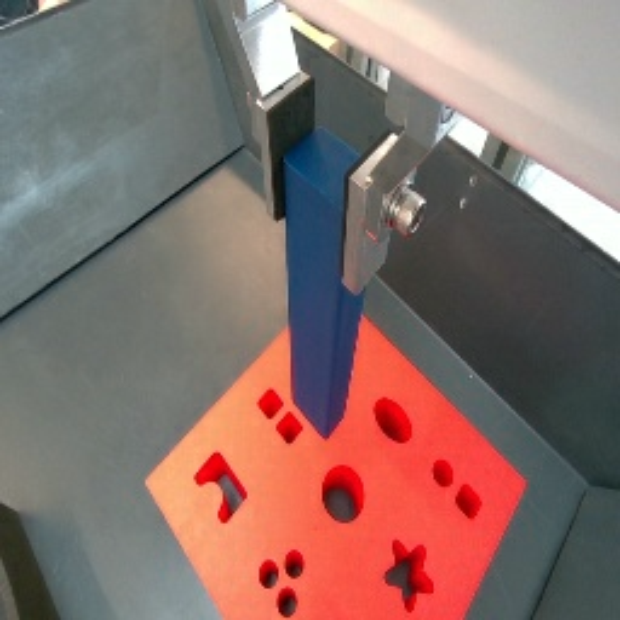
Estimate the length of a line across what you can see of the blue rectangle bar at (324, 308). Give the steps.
True size ~ 15.6 cm
Edge pixels: (319, 129), (329, 432)
Size in the image = sqrt((329 - 319)**2 + (432 - 129)**2) = 303 px
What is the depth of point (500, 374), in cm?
39.8
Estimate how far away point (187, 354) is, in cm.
41.8
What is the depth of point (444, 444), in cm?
33.0
